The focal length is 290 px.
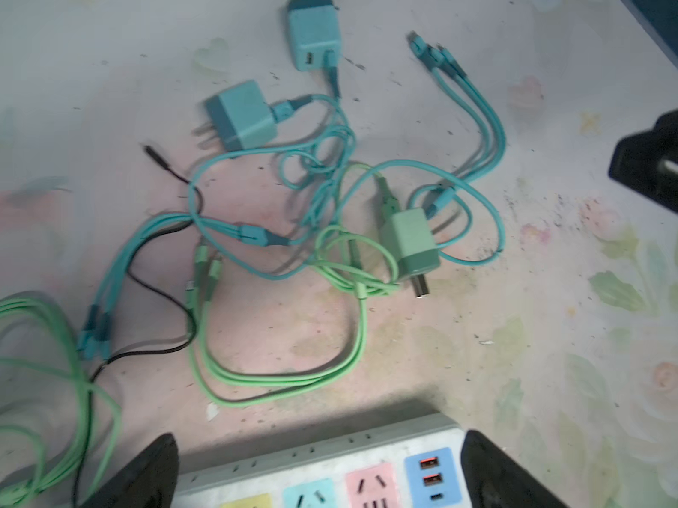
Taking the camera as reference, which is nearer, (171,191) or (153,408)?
(153,408)

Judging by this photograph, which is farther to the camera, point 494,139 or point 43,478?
point 494,139

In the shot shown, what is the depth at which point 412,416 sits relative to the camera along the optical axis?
0.23 meters

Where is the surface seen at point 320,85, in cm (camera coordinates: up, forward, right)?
(14.3, 27.8, -1.9)

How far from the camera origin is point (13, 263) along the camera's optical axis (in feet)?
0.69

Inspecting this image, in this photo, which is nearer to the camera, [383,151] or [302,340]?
[302,340]

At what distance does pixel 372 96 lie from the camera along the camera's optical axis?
28.2cm

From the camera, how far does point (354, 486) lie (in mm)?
184

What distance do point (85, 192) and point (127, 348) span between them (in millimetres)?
128

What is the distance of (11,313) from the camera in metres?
0.20

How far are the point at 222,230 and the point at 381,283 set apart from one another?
13.5 centimetres

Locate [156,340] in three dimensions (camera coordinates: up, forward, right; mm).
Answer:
(-64, 213, -145)

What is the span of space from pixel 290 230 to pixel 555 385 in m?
0.25

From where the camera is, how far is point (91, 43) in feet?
0.85

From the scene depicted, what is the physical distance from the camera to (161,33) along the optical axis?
269 millimetres

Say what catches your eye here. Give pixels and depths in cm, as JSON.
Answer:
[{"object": "green charger", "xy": [408, 244], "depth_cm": 21.3}]

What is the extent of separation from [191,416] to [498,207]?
1.004 ft

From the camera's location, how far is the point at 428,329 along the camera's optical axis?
0.796 ft
